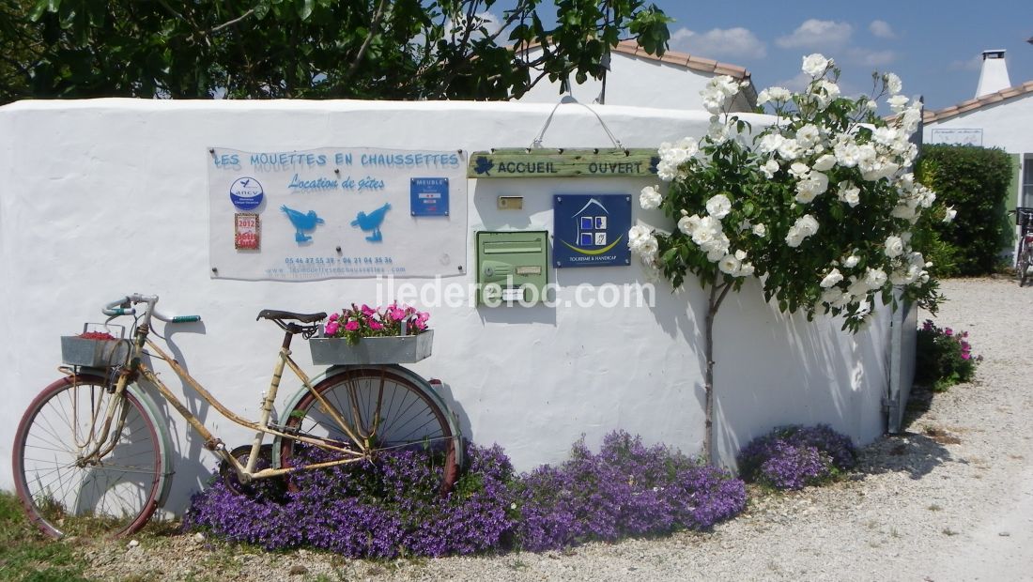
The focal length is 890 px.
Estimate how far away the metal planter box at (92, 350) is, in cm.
441.0
